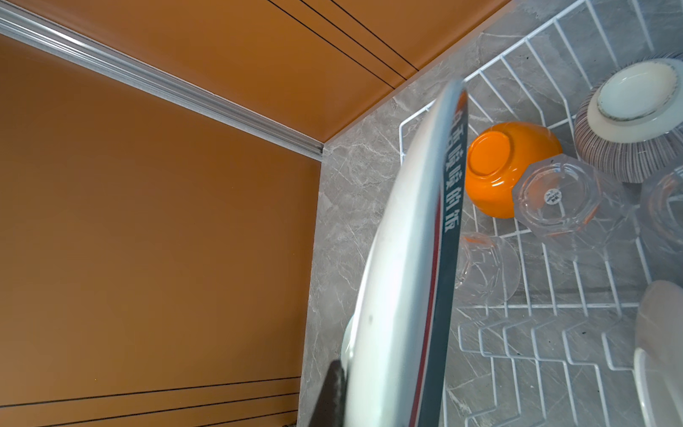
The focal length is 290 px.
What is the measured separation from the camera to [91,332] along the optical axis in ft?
1.856

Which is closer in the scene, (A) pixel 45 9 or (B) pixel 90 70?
(A) pixel 45 9

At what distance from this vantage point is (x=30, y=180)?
55.8 centimetres

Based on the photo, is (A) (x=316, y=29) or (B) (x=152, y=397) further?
(B) (x=152, y=397)

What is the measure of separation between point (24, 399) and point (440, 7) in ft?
3.088

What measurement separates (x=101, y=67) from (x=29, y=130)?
18.1 centimetres

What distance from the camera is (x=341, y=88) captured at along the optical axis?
0.694 meters

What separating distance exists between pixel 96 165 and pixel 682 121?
2.859ft

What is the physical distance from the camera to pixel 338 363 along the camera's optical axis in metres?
0.090

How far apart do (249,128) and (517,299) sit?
0.747 m

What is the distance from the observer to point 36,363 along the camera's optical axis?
0.520m

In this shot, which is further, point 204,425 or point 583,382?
point 204,425

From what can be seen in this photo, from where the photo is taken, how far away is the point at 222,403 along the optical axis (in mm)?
661

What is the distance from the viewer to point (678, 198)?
0.567 feet

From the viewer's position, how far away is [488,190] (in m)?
0.326

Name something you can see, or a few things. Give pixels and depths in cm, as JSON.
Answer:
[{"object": "orange bowl", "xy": [505, 163], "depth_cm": 30.8}, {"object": "ribbed bowl", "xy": [664, 114], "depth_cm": 21.2}]

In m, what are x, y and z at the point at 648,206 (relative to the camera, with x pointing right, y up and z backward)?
(0.211, 0.005, -0.184)

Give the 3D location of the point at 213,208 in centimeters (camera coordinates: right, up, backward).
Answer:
(-31.7, 1.2, -72.8)
